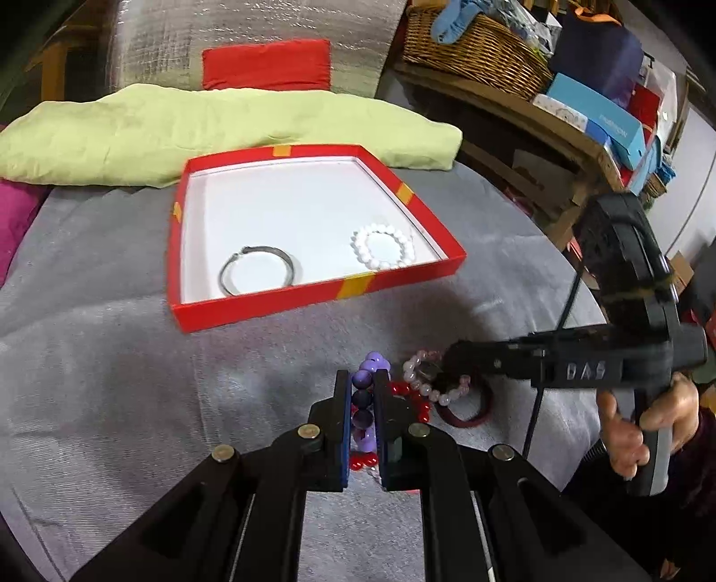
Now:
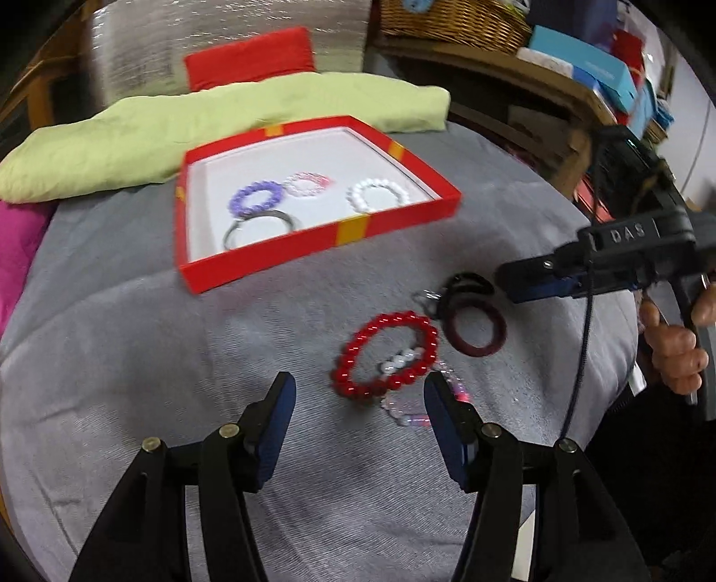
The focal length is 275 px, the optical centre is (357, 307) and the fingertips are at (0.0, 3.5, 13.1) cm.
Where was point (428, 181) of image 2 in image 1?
[435, 235]
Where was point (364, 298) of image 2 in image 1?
[360, 363]
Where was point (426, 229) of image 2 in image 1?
[426, 288]
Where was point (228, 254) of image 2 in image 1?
[222, 300]
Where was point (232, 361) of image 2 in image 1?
[222, 416]
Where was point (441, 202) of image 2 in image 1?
[446, 262]
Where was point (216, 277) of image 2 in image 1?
[209, 320]
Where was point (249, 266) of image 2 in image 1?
[245, 313]
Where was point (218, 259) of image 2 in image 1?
[212, 304]
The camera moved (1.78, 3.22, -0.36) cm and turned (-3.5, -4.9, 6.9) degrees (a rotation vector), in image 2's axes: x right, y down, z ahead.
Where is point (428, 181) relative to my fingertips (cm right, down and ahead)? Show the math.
In image 1: (435, 235)
Lens distortion: too large to triangulate
Depth by eye: about 28.6 cm
Right of the camera: about 8.2 cm
Down from the camera: about -14.5 cm
Offset = (right, down, depth) - fingertips = (8.2, -14.5, 28.6) - (0.0, 3.5, 13.1) = (8.2, -18.0, 15.5) cm
Would closing now pinch that exact spot? no
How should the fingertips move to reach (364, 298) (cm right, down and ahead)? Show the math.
In image 1: (360, 363)
Lens distortion: small
With the camera's turn undone = (360, 363) rotated by (3.5, 4.9, -6.9) degrees = (389, 344)
Disparity in y = 344 - 298 = 46 px
Pixels from centre = 344 - 307 = 37 px
Depth = (focal length * move down - pixels from centre * move ahead) / disparity = (275 * 3.22 - 37 * (-0.36)) / 46 = (885.5 - (-13.32)) / 46 = 898.82 / 46 = 19.5 cm
Right of the camera = (x - centre x) * depth / focal length = (364 - 357) * 19.5 / 275 = 0.5 cm
Down from the camera = (y - centre y) * depth / focal length = (298 - 307) * 19.5 / 275 = -0.6 cm
Offset = (right, down, depth) - fingertips = (0.5, -0.6, 19.5) - (0.0, 3.5, 13.1) = (0.5, -4.1, 6.4) cm
Would closing now pinch that exact spot? no
